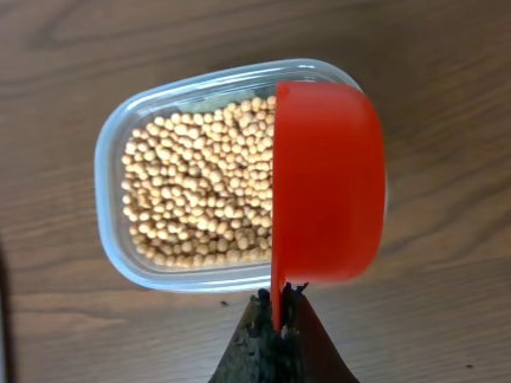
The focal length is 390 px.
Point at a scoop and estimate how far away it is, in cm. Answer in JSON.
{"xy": [330, 181], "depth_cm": 9.0}
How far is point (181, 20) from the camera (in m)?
0.308
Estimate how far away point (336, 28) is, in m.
0.284
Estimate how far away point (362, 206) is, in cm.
9.1
